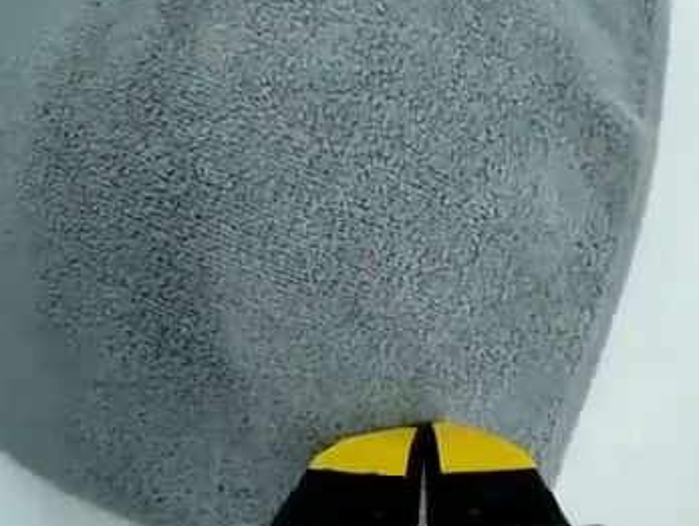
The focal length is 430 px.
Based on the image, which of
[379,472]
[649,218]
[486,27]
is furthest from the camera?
[649,218]

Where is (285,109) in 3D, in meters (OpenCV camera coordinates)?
(-0.017, -0.038, 0.102)

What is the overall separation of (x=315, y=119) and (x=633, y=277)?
12.0 cm

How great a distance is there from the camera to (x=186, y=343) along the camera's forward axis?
103mm

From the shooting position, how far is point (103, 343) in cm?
10.0

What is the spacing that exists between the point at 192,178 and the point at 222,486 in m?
0.085

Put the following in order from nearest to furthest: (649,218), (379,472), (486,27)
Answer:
(379,472)
(486,27)
(649,218)

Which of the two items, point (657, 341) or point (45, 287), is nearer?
point (45, 287)

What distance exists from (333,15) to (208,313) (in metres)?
0.084

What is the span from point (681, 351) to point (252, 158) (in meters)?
0.177

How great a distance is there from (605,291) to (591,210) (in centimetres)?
2.7

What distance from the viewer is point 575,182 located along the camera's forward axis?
0.113m

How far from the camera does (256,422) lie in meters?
0.107

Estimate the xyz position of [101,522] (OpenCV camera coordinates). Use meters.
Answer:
(-0.086, 0.087, 0.104)

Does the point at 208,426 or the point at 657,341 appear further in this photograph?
the point at 657,341

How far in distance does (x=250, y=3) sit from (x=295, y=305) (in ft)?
0.267

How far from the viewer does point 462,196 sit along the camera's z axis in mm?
110

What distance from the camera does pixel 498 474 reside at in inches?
3.16

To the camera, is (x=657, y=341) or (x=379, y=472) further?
(x=657, y=341)

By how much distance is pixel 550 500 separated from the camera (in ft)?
0.224

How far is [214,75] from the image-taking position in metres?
0.099

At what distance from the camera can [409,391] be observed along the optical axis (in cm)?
11.2

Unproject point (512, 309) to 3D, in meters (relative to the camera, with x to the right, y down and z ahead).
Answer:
(0.046, 0.014, 0.115)
